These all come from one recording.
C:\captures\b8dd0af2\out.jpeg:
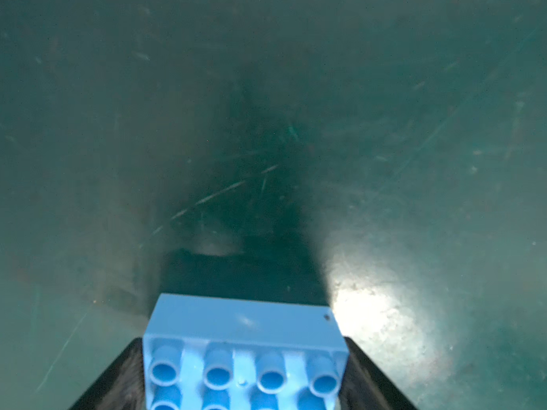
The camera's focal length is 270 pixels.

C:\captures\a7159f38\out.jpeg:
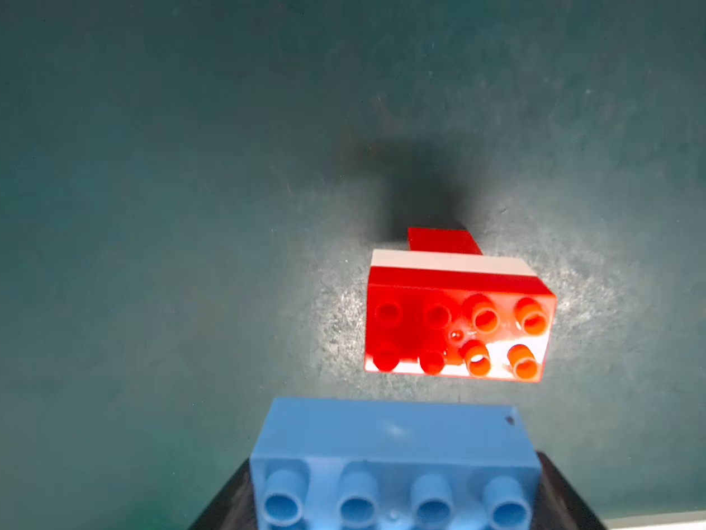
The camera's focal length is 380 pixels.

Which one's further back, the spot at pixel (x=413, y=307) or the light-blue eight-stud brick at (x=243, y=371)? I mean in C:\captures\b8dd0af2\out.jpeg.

the spot at pixel (x=413, y=307)

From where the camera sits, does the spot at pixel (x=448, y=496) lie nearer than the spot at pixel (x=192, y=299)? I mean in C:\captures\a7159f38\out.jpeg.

yes

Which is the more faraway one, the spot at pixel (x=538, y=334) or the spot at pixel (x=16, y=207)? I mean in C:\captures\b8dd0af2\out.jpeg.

the spot at pixel (x=538, y=334)

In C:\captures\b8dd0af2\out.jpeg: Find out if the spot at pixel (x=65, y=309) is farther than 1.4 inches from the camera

yes

